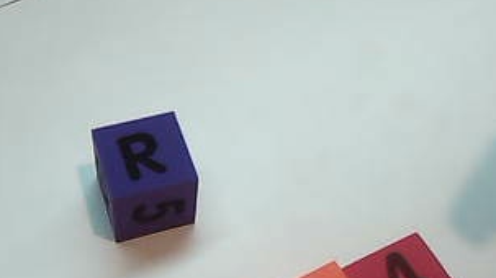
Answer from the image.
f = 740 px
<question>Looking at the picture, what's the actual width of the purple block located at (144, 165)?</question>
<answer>around 5.3 cm</answer>
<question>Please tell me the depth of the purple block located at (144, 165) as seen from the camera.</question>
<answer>around 41.6 cm</answer>
